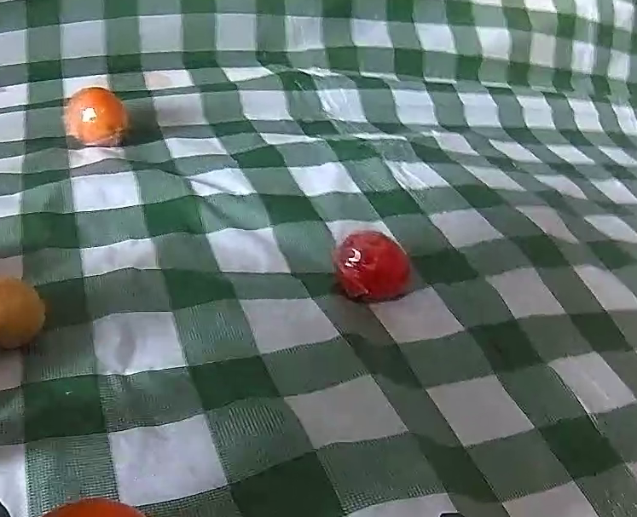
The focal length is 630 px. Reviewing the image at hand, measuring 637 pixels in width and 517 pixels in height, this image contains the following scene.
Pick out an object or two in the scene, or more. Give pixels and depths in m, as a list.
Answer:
- wrapped red fruit (371, 266): 0.269 m
- wrapped orange (98, 117): 0.360 m

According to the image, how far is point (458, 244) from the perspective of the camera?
0.314 m

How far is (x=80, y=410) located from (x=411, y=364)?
0.122 meters

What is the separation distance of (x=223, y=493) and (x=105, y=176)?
8.06 inches

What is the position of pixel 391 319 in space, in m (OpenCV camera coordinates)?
(0.030, 0.025, 0.260)

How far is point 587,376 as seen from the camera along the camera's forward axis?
0.244 m

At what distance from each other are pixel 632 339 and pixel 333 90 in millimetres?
285

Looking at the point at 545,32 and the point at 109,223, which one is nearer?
the point at 109,223

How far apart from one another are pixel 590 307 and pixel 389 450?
0.151 m

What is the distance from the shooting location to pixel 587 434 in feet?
0.708

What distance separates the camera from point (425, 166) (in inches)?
15.23

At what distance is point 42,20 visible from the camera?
0.441 metres

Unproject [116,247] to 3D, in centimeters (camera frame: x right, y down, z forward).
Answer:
(-8.9, -0.6, 27.3)

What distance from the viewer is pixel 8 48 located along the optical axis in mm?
435

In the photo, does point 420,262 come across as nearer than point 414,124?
Yes

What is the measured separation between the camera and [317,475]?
0.180 meters

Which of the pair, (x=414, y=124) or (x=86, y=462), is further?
(x=414, y=124)

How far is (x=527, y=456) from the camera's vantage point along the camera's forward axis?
20.4 cm
